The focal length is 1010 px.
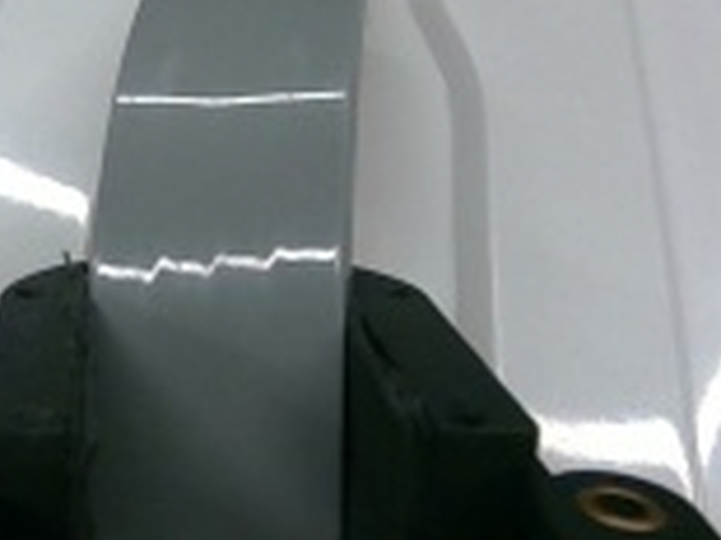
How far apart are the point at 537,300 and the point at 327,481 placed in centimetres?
5.2

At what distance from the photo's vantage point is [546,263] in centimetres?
13.6

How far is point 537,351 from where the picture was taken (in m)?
0.126

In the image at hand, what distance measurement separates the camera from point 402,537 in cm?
7.6

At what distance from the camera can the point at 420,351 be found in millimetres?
84

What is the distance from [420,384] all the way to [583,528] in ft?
0.051

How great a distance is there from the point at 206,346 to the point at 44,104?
0.073 meters

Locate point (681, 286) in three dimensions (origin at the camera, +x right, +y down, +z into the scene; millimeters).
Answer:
(37, 2, 134)

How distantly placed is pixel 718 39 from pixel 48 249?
0.352 feet

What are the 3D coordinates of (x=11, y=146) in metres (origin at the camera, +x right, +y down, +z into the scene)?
(-0.049, -0.018, 0.137)

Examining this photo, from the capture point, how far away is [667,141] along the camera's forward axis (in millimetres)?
154

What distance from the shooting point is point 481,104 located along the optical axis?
0.157m

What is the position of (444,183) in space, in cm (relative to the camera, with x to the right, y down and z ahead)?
(1.1, -1.2, 14.5)

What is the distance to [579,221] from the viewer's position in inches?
5.59

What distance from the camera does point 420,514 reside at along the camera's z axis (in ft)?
0.243

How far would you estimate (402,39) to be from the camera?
16.6 centimetres
